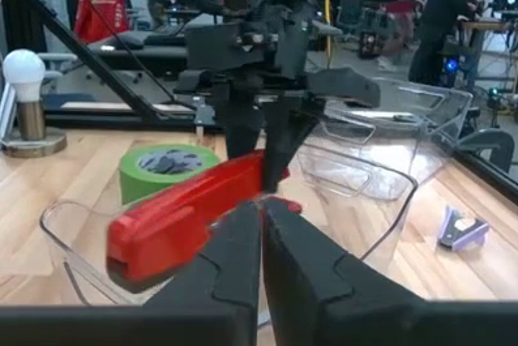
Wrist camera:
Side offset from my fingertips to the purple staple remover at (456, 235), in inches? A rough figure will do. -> From here, 9 in right.
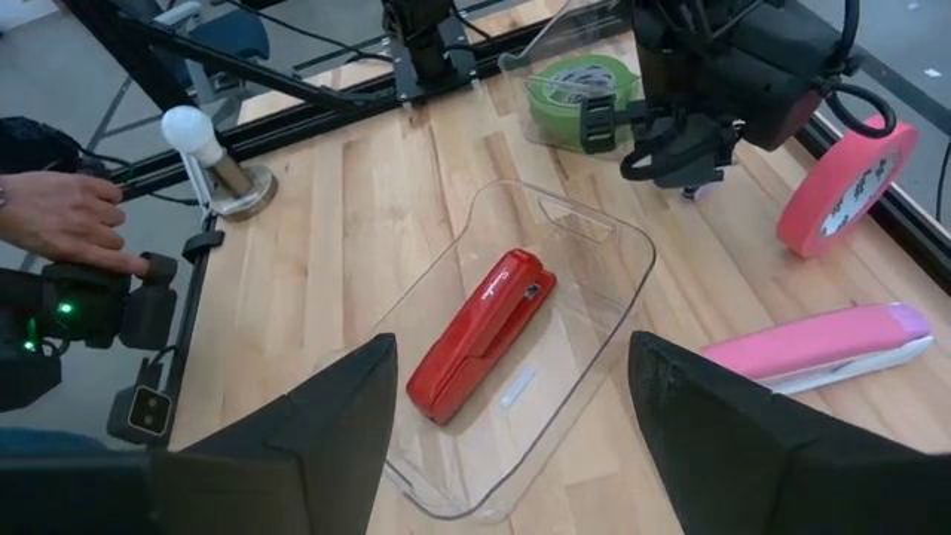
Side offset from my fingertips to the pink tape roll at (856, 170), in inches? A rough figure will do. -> From here, 11 in right.
